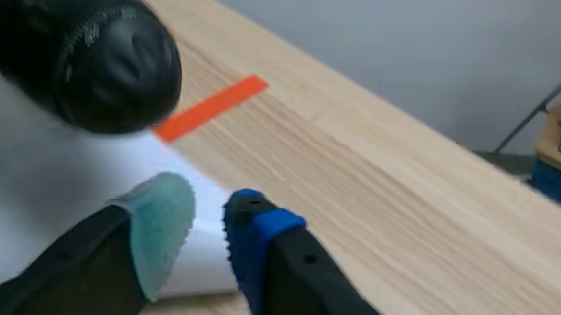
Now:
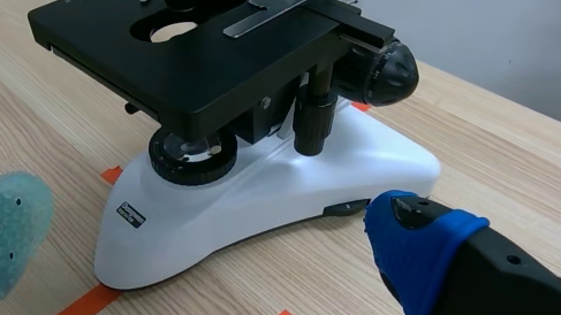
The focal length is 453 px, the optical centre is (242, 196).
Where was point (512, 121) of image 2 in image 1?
[415, 154]
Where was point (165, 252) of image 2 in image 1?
out of view
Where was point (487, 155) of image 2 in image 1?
[370, 208]
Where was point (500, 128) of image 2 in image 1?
[397, 164]
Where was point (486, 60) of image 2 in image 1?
[423, 63]
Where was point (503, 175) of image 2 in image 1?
[388, 243]
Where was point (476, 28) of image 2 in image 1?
[414, 26]
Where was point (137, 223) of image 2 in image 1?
out of view
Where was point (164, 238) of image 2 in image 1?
out of view
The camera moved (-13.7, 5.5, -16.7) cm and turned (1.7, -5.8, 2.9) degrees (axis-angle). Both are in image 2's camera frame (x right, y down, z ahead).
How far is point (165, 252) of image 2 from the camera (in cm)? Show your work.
In image 1: out of view, so can't triangulate
Estimated depth ≈ 32.8 cm
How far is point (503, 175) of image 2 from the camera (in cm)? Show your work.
In image 1: (388, 243)
Lens distortion: small
Without the rotation = (388, 243) rotated by (-1.7, 5.8, -2.9) degrees = (444, 250)
Parallax in y = 250 − 175 = 75 px
Pixels from centre = 250 − 196 = 54 px
Depth = (focal length × move down − pixels from centre × move ahead) ÷ parallax = (453 × 5.5 − 54 × (-16.7)) ÷ 75 = (2491.5 − (-901.8)) ÷ 75 = 3393.3 ÷ 75 = 45.2 cm
